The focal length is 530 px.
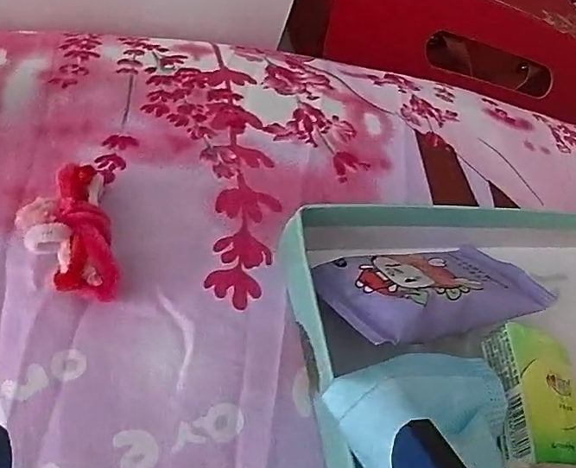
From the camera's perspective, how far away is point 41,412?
0.164 meters

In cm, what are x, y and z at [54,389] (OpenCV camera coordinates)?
(-8.2, 5.5, 17.0)

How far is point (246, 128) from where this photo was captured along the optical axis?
0.273 metres

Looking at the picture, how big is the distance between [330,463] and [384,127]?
0.199 metres

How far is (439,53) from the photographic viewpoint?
42.8 cm

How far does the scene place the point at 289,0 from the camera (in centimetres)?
32.7

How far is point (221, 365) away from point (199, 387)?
0.013 meters

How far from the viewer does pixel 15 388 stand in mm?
165

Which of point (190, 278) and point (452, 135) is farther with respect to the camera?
point (452, 135)

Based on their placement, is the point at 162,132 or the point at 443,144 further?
the point at 443,144

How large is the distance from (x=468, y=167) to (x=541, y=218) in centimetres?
5.9

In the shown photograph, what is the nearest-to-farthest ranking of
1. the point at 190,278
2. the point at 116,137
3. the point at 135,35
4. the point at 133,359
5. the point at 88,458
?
the point at 88,458
the point at 133,359
the point at 190,278
the point at 116,137
the point at 135,35

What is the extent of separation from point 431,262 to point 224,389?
0.105m

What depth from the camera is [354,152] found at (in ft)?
0.946

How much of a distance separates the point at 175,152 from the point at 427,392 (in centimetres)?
16.0

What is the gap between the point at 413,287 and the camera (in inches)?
7.84

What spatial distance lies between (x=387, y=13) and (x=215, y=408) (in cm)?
33.6

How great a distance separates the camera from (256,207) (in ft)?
0.809

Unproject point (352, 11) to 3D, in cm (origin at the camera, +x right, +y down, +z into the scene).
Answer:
(5.5, -17.3, 38.8)

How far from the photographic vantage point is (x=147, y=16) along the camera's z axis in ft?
1.019

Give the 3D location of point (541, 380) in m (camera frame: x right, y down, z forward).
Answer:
(0.106, 0.056, 0.195)

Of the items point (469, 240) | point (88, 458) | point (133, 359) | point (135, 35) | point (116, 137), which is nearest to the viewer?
point (88, 458)

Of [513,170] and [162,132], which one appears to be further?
[513,170]
